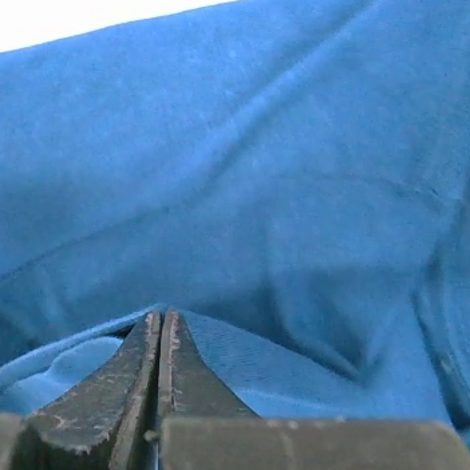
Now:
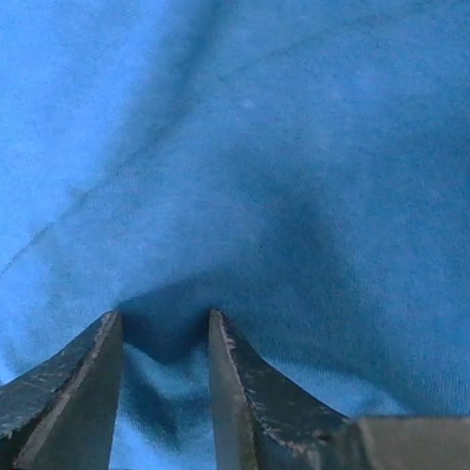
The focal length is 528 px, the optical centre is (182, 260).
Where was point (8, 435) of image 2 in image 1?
on the gripper
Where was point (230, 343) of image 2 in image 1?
on the gripper
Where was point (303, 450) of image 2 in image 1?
on the gripper
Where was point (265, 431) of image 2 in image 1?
on the gripper
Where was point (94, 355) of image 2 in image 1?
on the gripper
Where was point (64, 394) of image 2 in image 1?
on the gripper
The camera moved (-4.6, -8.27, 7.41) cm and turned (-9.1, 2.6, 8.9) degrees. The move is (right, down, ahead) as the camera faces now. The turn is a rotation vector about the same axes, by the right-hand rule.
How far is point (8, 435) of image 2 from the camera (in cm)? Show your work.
Match in image 1: it moves with the camera, so can't triangulate
Depth by eye ~ 6.4 cm
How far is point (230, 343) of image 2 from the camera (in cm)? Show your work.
Match in image 1: it moves with the camera, so can't triangulate
Depth by eye ~ 11.8 cm
